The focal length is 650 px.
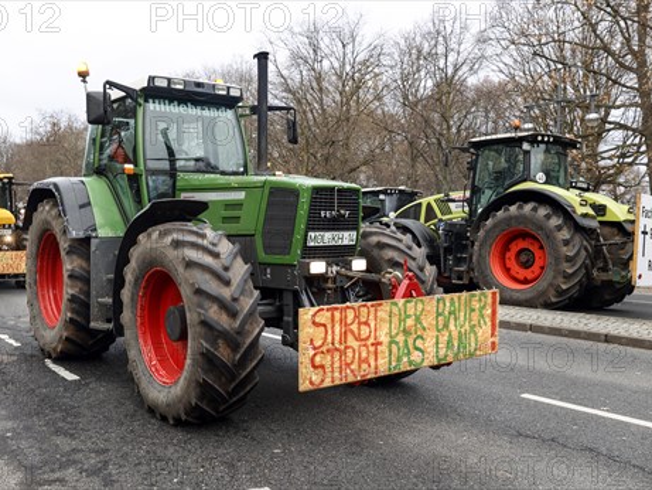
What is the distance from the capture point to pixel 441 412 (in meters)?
4.80

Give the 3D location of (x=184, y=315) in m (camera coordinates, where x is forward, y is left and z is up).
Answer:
(4.25, 0.94, -0.46)

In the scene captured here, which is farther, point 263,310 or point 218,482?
point 263,310

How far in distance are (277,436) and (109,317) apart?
81.8 inches

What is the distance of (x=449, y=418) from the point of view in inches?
184

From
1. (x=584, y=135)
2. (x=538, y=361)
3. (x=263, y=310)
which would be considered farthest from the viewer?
(x=584, y=135)

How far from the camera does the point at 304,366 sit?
12.3 feet

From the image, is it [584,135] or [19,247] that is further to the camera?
[584,135]

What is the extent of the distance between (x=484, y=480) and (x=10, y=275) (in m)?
11.6

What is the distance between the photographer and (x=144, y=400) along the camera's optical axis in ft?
14.9

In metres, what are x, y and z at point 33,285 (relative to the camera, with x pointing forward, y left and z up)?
(6.66, 3.08, -0.42)

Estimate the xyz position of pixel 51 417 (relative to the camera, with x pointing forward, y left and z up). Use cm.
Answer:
(447, 193, -121)

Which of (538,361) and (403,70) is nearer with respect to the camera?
(538,361)

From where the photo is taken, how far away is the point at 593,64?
2107 cm

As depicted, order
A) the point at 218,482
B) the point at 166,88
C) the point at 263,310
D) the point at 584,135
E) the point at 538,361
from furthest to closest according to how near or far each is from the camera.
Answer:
the point at 584,135
the point at 538,361
the point at 166,88
the point at 263,310
the point at 218,482

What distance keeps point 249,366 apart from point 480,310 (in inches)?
66.9

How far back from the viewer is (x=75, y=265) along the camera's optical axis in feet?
18.6

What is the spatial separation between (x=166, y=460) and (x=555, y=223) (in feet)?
24.0

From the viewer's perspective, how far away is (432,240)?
38.9 ft

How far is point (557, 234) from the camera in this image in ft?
31.0

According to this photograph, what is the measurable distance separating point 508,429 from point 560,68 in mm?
18718

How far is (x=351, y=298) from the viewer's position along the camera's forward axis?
5.11m

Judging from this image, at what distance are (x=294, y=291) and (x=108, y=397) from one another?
1741 millimetres
